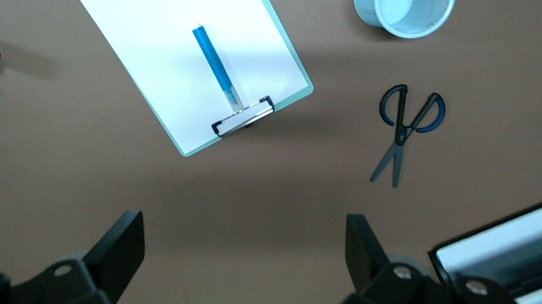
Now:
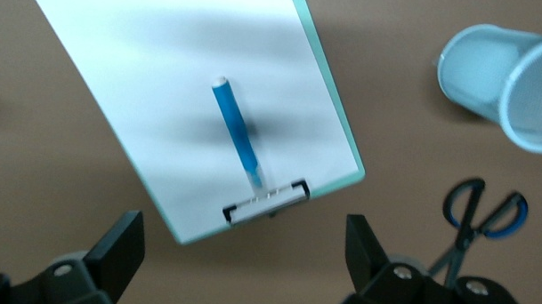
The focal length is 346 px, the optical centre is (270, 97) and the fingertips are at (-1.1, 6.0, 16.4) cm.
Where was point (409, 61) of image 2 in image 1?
out of view
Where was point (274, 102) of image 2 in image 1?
[238, 38]
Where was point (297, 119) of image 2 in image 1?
[256, 49]
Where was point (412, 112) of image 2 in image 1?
[341, 36]
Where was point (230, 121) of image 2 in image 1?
[208, 54]
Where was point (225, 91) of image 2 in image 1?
[201, 32]
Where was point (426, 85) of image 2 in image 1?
[349, 15]
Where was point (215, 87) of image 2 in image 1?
[194, 29]
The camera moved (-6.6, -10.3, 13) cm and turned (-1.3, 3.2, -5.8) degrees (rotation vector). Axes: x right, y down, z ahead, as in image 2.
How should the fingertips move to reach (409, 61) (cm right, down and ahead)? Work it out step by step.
In image 1: out of view, so can't triangulate
Depth by eye ≈ 34.0 cm
Right of the camera = (x − centre x) × depth / focal length = (409 − 270) × 34.0 / 346 = 13.7 cm
Down from the camera = (y − centre y) × depth / focal length = (61 − 97) × 34.0 / 346 = -3.5 cm
Offset = (right, down, depth) − fingertips = (13.7, -3.5, 34.0) − (-1.1, 6.0, 16.4) = (14.8, -9.5, 17.6) cm
Between the fingers? no
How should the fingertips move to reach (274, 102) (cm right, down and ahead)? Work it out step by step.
In image 1: (238, 38)
Lens distortion: small
Without the rotation = (238, 38) rotated by (1.3, -3.2, 5.8) degrees = (225, 26)
Shift in y = 26 − 102 = -76 px
Pixels from centre = 26 − 97 = -71 px
Depth = (focal length × move down − pixels from centre × move ahead) / shift = (346 × (-10.3) − (-71) × 13) / (-76) = (-3563.8 − (-923)) / (-76) = -2640.8 / (-76) = 34.7 cm
Right of the camera = (x − centre x) × depth / focal length = (274 − 270) × 34.7 / 346 = 0.4 cm
Down from the camera = (y − centre y) × depth / focal length = (102 − 97) × 34.7 / 346 = 0.5 cm
Offset = (right, down, depth) − fingertips = (0.4, 0.5, 34.7) − (-1.1, 6.0, 16.4) = (1.5, -5.5, 18.3) cm
Between the fingers? no
